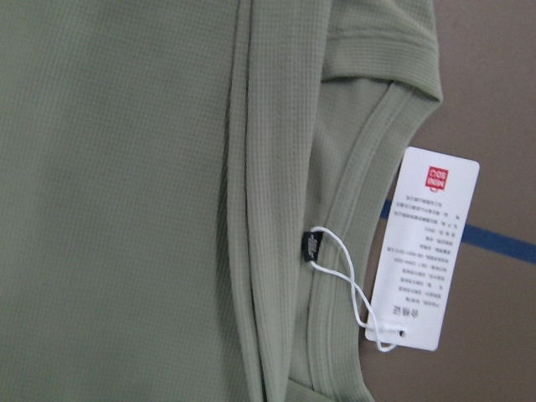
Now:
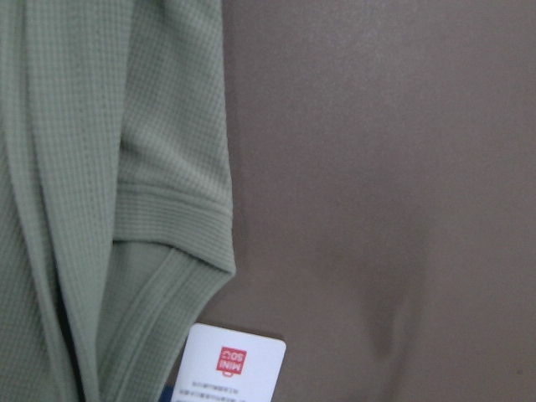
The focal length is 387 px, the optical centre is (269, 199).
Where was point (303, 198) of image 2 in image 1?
[491, 41]
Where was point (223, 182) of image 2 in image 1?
[430, 28]
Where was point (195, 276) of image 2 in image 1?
[410, 106]
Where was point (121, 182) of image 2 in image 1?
[355, 28]
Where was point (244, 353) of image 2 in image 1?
[447, 171]
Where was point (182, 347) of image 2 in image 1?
[399, 166]
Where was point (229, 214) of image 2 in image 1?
[437, 52]
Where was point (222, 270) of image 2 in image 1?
[433, 97]
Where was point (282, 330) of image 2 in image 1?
[477, 153]
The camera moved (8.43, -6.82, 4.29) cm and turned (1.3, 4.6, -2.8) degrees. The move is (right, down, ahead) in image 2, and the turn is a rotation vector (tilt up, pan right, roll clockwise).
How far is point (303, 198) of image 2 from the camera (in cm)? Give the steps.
Same point in image 1: (491, 41)
Lens distortion: small
Without the rotation = (491, 41) rotated by (-1.3, -4.6, 2.8) degrees = (457, 67)
Parallax in x = 457 − 303 = 154 px
Pixels from centre = 457 − 269 = 188 px
Depth = (focal length × move right − pixels from centre × move ahead) / parallax = (387 × 8.43 − 188 × 4.29) / 154 = (3262.41 − 806.52) / 154 = 2455.89 / 154 = 15.9 cm
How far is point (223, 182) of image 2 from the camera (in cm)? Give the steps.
Same point in image 1: (430, 28)
Lens distortion: small
Without the rotation = (430, 28) rotated by (-1.3, -4.6, 2.8) degrees = (401, 50)
Parallax in x = 401 − 223 = 178 px
Pixels from centre = 401 − 269 = 132 px
Depth = (focal length × move right − pixels from centre × move ahead) / parallax = (387 × 8.43 − 132 × 4.29) / 178 = (3262.41 − 566.28) / 178 = 2696.13 / 178 = 15.1 cm
